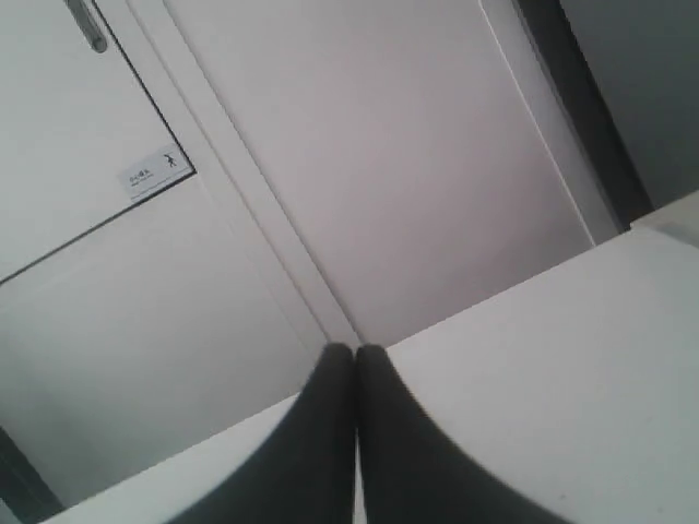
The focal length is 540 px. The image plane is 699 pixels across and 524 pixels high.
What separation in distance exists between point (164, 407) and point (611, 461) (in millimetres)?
1107

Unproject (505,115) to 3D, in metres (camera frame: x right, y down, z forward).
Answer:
(0.321, -0.251, 1.107)

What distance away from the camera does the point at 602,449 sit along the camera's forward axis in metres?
0.417

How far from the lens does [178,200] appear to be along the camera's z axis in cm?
115.0

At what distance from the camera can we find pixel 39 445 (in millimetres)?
1322

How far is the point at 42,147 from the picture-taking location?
112.8 cm

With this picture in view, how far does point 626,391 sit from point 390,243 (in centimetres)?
73.8

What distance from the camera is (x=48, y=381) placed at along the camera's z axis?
1271 millimetres

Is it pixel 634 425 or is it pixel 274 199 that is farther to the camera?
pixel 274 199

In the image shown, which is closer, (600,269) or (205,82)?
(600,269)

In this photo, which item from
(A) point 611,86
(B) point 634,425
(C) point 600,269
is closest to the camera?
(B) point 634,425

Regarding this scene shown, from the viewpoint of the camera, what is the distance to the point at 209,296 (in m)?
1.206

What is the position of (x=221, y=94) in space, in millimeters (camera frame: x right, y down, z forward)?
(-258, -291, 1098)

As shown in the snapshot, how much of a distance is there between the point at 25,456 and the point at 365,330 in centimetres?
89.3

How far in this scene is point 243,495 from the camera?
0.067 meters

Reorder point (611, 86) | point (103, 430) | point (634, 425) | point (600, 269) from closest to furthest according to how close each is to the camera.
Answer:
point (634, 425) → point (600, 269) → point (611, 86) → point (103, 430)

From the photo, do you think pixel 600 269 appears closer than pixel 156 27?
Yes

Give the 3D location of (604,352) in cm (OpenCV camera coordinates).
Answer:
(25.1, 11.2, 53.2)

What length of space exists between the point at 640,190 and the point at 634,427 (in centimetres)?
81.1

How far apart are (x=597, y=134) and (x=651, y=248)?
0.466 meters

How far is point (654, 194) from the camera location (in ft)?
3.532

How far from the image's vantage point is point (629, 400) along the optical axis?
1.488ft

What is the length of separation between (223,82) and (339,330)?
1.933ft
